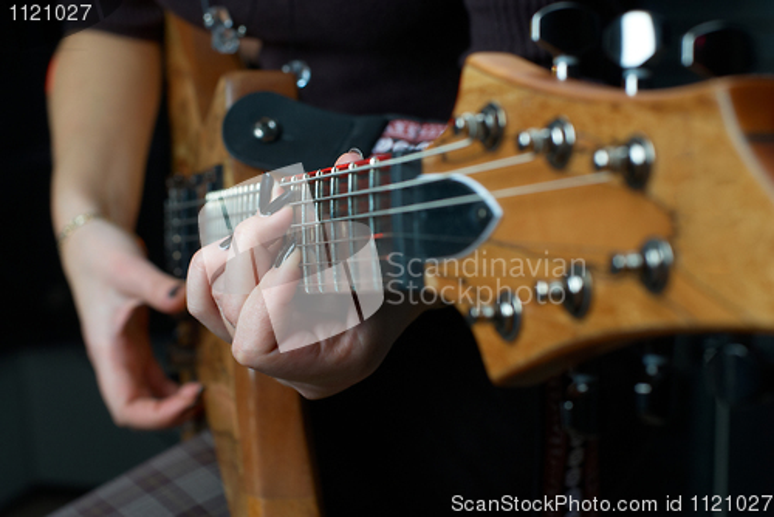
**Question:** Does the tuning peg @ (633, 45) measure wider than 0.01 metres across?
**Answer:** yes

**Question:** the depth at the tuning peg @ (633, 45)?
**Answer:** Its depth is about 0.305 metres.

